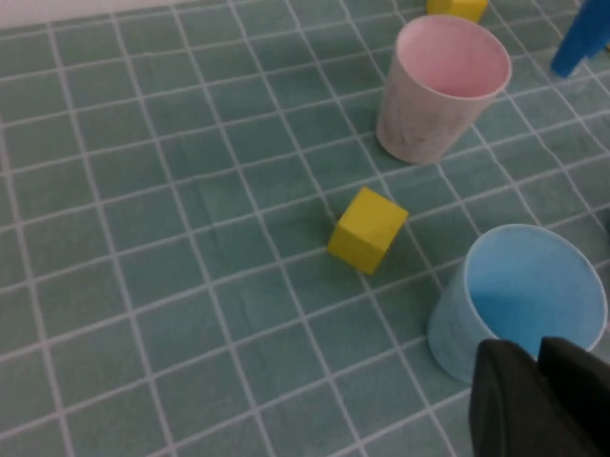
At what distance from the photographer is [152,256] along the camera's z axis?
364mm

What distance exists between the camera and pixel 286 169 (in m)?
0.42

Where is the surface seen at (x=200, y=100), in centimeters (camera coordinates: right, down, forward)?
(-8.0, -10.1, 43.7)

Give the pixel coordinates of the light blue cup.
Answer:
(519, 300)

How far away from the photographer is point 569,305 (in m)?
0.32

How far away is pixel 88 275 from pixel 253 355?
11.1 cm

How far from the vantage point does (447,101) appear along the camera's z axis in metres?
0.37

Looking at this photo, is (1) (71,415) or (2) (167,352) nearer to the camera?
(1) (71,415)

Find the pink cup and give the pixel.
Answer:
(440, 88)

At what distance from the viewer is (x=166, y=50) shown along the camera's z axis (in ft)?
1.50

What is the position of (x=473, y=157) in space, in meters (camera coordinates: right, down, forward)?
(0.129, -0.060, 0.453)

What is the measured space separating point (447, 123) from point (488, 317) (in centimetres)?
13.0

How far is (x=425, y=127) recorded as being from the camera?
396 millimetres

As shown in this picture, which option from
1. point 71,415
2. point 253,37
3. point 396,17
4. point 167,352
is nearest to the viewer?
point 71,415

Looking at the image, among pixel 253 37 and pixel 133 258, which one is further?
pixel 253 37

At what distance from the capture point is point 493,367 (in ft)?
0.33

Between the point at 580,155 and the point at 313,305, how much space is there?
26.8 cm

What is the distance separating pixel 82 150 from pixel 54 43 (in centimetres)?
10.6

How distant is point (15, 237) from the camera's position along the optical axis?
35.6 cm
